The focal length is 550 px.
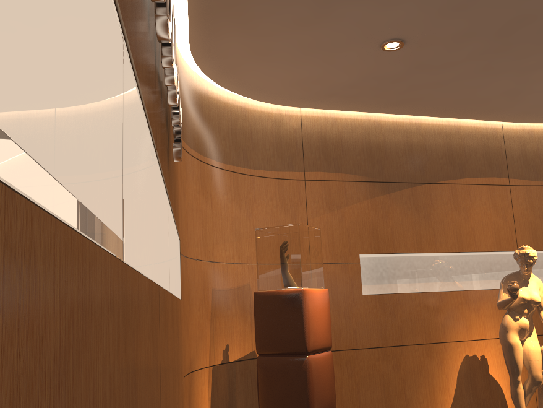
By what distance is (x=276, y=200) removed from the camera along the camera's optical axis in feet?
17.3

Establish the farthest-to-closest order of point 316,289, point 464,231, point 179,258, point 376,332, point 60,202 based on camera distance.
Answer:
point 464,231 > point 376,332 > point 316,289 > point 179,258 > point 60,202

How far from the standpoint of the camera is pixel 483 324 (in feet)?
18.9

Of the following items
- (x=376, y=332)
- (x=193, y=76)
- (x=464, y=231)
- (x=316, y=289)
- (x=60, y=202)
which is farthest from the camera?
(x=464, y=231)

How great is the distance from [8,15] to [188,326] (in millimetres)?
3768

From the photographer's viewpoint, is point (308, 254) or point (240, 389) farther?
point (240, 389)

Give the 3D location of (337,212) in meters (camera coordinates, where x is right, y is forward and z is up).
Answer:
(0.66, 5.49, -0.09)

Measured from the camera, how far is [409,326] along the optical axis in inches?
216

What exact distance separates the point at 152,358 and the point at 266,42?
127 inches

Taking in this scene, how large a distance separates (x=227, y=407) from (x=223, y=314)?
75 cm

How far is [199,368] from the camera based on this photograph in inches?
162

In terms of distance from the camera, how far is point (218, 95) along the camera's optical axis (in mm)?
4971

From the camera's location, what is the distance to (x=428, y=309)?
18.4ft

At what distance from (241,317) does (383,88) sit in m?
2.45

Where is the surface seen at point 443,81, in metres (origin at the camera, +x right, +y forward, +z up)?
(1.55, 5.01, 1.11)

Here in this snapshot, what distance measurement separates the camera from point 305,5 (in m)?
3.63

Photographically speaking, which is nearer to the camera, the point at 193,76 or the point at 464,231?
the point at 193,76

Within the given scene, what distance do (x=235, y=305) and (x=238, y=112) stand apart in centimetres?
179

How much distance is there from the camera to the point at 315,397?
400 cm

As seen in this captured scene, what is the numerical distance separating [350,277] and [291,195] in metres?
1.00

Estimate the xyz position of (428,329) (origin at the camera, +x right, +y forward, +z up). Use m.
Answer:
(1.59, 5.56, -1.27)

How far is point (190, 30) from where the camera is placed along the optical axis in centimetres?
388

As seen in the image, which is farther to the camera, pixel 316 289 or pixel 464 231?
pixel 464 231
